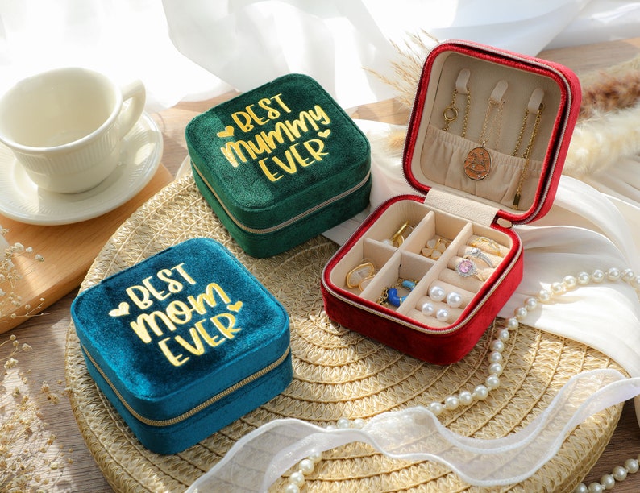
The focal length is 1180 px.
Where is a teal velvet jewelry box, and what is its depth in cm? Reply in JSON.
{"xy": [184, 343], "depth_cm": 60.6}
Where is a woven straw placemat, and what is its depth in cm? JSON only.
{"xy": [335, 376], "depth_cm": 65.2}
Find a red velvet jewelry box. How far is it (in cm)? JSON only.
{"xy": [459, 203], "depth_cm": 69.1}
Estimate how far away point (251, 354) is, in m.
0.602
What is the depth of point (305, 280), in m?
0.699
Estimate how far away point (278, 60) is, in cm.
86.6
